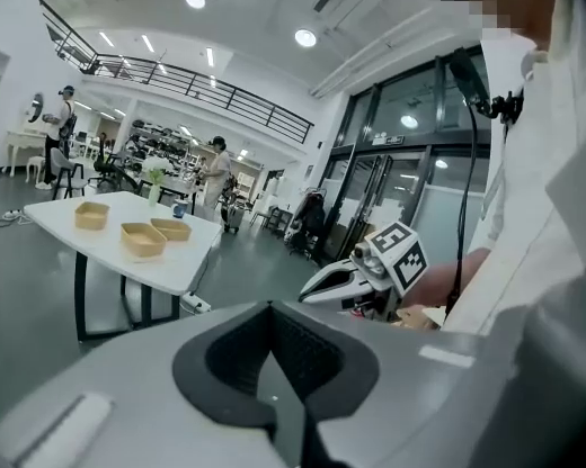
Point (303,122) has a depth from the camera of 4.49 metres.
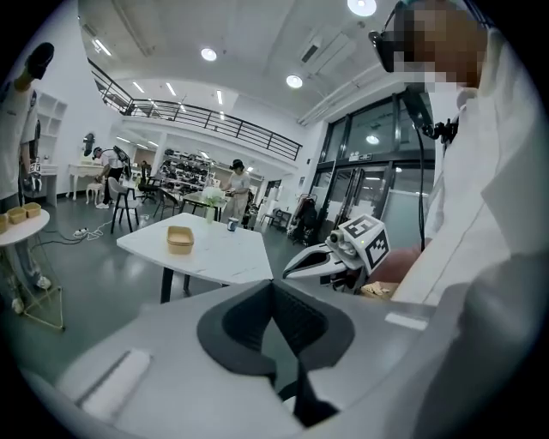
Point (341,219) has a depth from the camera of 2.83 metres.
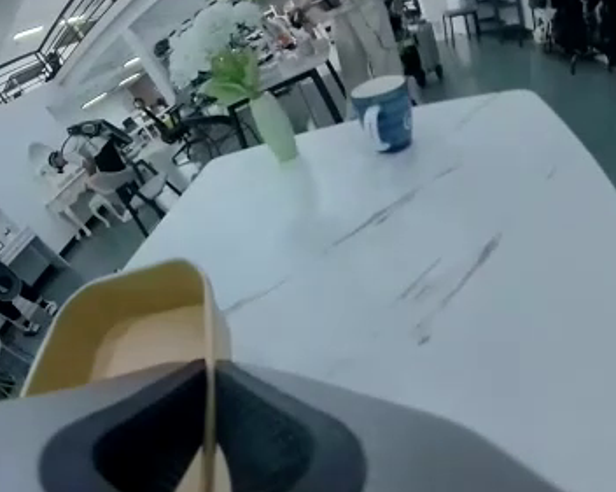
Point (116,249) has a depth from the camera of 2.18 metres.
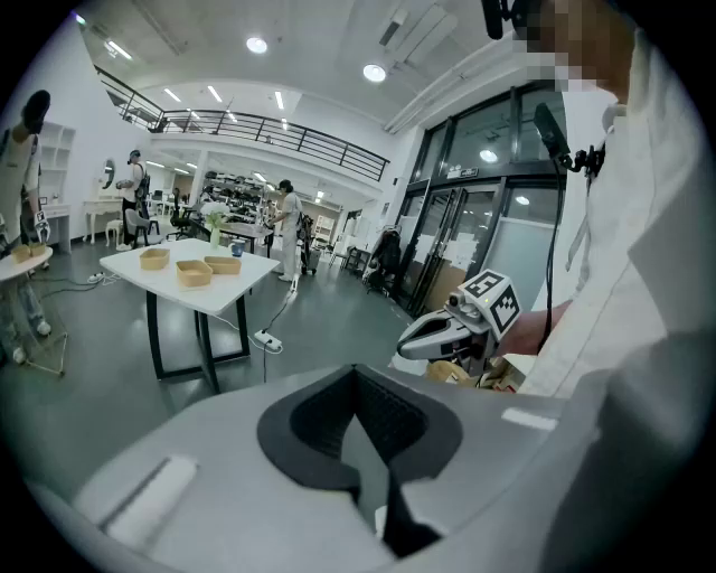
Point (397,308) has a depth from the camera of 3.13 metres.
